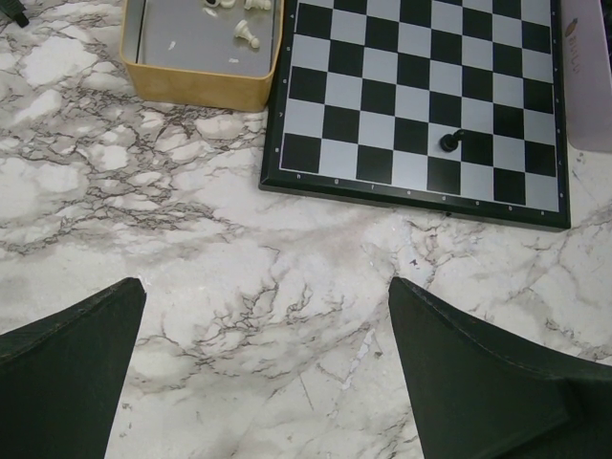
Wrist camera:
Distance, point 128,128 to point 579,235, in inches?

16.5

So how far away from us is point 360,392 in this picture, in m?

0.330

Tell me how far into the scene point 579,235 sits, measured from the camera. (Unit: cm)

40.1

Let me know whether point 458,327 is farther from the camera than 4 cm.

yep

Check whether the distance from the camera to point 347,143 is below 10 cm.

nope

